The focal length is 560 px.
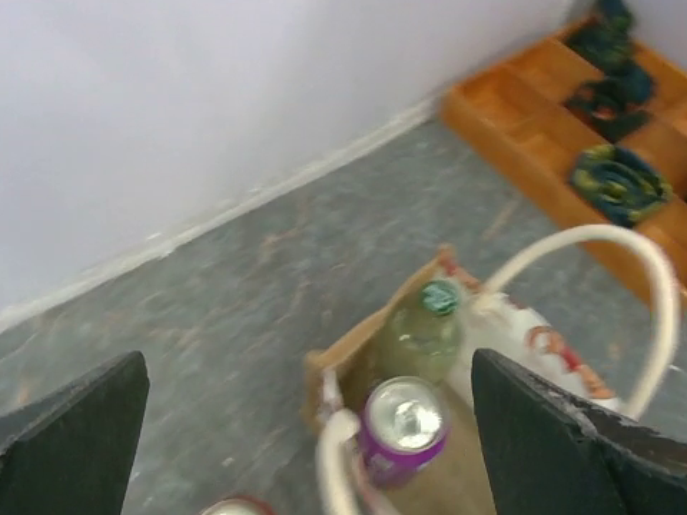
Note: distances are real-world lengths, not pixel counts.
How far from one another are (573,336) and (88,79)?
483 mm

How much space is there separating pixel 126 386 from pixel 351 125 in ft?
1.758

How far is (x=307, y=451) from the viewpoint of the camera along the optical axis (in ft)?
1.562

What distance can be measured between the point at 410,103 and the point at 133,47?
35.7cm

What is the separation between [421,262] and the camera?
0.588m

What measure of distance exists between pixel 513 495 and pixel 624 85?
26.04 inches

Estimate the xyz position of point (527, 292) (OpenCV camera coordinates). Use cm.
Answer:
(18.6, 3.6, 57.7)

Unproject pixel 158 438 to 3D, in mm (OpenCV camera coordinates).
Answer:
(-163, 159, 473)

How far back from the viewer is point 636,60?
2.378ft

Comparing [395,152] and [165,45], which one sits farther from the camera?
[395,152]

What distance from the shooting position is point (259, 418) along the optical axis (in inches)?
19.24

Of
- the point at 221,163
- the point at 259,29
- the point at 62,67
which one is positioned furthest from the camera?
the point at 221,163

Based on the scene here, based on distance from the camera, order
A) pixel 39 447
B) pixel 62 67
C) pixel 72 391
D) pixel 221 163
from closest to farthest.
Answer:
1. pixel 39 447
2. pixel 72 391
3. pixel 62 67
4. pixel 221 163

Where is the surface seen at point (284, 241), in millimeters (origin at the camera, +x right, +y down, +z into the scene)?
(-63, -17, 591)

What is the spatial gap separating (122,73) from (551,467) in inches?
16.16

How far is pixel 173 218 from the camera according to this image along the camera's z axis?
1.832ft

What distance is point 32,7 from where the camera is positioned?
1.126 ft

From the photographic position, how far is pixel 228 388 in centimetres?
50.2

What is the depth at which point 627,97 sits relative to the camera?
2.154ft

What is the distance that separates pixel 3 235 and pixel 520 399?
468mm

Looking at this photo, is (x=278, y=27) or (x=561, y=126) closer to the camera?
(x=278, y=27)

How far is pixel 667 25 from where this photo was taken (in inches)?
27.51

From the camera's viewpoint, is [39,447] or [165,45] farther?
[165,45]
